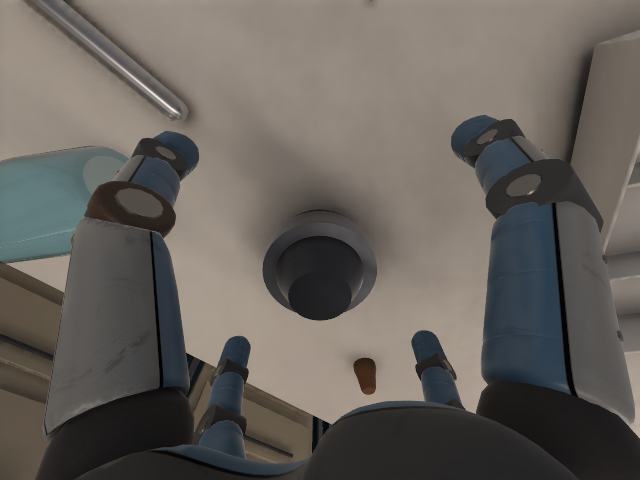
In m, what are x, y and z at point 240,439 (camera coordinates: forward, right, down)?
(0.129, -0.042, 0.105)

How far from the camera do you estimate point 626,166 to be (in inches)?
6.68

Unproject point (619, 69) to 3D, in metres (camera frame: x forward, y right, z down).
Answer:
(0.161, 0.196, -0.112)

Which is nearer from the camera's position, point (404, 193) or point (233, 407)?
point (233, 407)

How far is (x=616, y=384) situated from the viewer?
1.63 inches

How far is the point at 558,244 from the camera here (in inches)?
2.23

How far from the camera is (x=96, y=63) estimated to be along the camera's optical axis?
0.188 m

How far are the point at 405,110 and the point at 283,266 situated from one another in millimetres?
165

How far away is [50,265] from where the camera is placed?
0.274m

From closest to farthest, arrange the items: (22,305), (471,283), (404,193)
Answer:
(404,193) → (471,283) → (22,305)

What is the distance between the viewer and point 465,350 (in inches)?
13.51

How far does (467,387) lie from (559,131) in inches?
14.48

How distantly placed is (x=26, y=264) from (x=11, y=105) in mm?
172

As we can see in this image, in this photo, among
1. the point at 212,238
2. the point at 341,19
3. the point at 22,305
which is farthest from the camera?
the point at 22,305

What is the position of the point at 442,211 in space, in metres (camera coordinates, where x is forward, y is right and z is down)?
(0.246, 0.123, -0.029)

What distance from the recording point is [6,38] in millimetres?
181

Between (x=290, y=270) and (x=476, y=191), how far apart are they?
7.58 inches

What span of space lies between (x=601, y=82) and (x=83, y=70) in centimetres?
38.3

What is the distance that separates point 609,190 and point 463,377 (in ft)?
1.012

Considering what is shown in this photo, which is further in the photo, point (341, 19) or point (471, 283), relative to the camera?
point (471, 283)

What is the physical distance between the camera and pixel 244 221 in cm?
25.0

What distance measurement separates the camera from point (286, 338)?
0.331m

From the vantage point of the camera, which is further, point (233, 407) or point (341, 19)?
point (341, 19)
